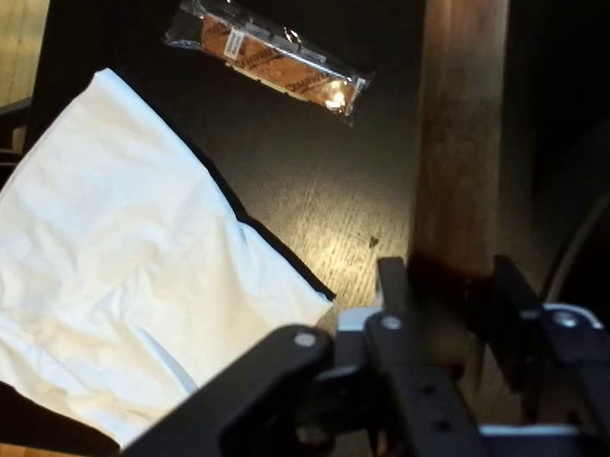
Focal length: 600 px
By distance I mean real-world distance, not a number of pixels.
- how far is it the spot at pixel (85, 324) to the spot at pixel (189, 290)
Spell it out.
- Nine centimetres
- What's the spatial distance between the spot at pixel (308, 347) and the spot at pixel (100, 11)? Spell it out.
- Forty-five centimetres
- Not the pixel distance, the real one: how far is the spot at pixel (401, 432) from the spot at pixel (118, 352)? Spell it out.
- Forty-seven centimetres
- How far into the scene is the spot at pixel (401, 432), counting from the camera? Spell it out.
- Nine centimetres
